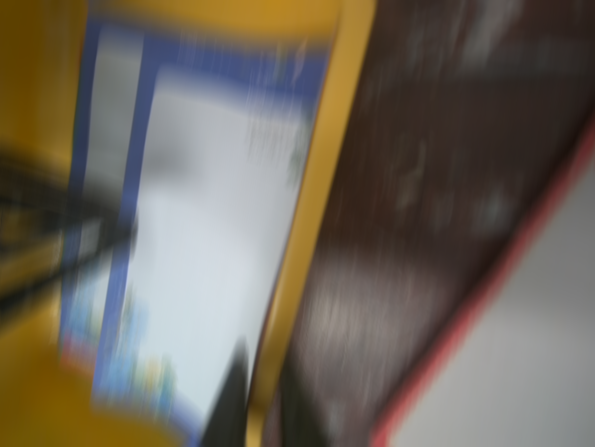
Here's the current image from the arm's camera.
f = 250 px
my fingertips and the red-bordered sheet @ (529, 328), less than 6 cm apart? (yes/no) no
